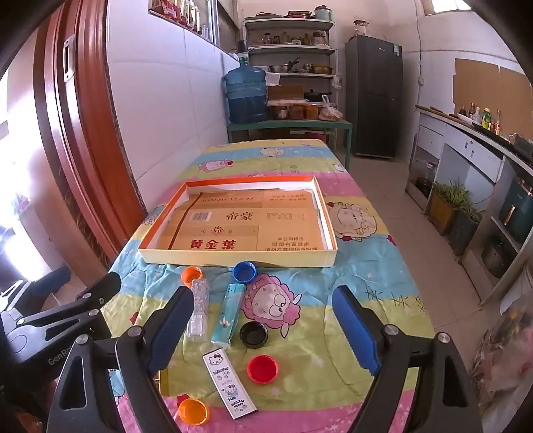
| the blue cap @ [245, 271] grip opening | 32 millimeters. |
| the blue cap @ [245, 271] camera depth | 274 millimeters. |
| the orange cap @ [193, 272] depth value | 277 millimeters. |
